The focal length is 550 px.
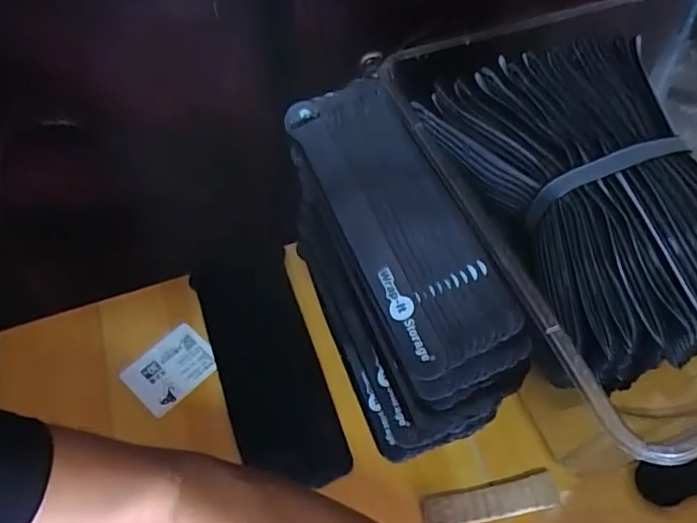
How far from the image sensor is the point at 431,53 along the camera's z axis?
39.9 cm

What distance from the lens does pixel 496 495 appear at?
1.105 ft

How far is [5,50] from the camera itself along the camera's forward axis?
42.3 centimetres

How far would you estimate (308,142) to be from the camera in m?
0.357

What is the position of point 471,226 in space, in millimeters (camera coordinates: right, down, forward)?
(72, -20, 316)

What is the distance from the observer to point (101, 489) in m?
0.246

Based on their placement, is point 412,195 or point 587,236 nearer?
point 587,236

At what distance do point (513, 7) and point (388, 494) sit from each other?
45.7cm

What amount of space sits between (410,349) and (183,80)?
14.83 inches

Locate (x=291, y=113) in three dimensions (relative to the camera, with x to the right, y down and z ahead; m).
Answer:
(-0.036, -0.097, 0.368)

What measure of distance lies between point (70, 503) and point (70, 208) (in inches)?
13.59

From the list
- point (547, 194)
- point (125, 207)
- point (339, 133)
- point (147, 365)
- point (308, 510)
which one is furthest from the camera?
point (125, 207)

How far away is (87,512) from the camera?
9.46 inches

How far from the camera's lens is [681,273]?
0.269 meters

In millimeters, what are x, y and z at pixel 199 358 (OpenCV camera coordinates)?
(-110, 72, 421)

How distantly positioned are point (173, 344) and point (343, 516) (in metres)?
0.214

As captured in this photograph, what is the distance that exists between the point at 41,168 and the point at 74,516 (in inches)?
13.98

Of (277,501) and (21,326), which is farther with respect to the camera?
(21,326)

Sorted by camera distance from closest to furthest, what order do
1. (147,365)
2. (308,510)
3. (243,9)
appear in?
(308,510) < (147,365) < (243,9)

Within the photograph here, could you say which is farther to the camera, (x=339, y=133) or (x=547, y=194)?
(x=339, y=133)

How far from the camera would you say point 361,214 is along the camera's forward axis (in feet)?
1.039

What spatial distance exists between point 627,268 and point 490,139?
0.366 feet

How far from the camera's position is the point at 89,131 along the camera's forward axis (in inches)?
19.16
